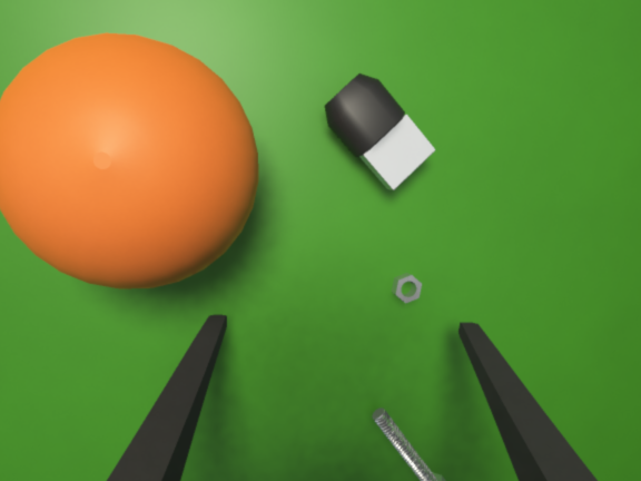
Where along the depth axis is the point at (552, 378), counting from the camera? roughly 0.197 m
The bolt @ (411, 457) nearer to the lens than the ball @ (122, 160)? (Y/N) N
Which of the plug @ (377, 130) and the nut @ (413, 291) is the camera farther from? the nut
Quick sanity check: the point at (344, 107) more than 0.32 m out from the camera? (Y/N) N
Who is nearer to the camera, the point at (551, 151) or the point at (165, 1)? the point at (165, 1)
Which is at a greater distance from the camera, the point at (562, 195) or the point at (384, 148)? the point at (562, 195)
